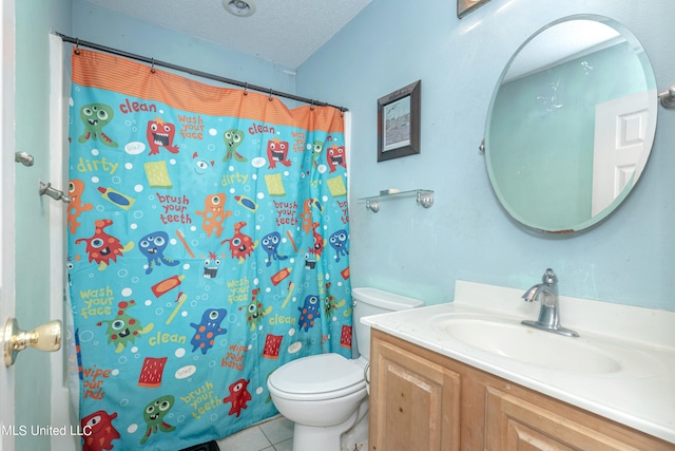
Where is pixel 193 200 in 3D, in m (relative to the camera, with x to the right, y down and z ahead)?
(-0.74, -0.13, 1.60)

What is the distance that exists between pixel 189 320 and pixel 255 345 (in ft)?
1.30

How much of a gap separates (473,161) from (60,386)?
6.33 ft

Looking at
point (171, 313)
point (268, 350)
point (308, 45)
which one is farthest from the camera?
point (308, 45)

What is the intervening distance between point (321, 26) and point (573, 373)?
7.22ft

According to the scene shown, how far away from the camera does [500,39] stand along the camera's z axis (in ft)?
3.94

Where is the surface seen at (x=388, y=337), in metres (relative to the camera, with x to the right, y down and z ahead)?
(0.16, 0.36, 0.99)

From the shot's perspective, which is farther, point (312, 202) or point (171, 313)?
point (312, 202)

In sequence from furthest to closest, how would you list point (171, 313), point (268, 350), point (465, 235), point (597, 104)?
point (268, 350), point (171, 313), point (465, 235), point (597, 104)

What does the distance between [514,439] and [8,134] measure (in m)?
1.08

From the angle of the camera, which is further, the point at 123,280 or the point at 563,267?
the point at 123,280

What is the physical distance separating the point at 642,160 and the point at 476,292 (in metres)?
0.65

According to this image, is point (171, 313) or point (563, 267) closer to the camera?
point (563, 267)

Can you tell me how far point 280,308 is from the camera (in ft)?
6.02

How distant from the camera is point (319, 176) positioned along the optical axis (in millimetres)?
1947

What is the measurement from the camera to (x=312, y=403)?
129 centimetres

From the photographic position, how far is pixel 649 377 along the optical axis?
2.17ft

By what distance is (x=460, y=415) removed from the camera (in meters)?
0.77

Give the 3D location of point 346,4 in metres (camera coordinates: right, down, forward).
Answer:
(0.05, -1.30, 1.85)

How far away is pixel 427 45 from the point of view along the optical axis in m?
1.49

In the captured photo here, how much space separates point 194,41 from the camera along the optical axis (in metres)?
2.16

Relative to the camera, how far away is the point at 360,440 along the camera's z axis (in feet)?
5.01

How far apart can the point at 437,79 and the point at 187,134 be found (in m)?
1.25
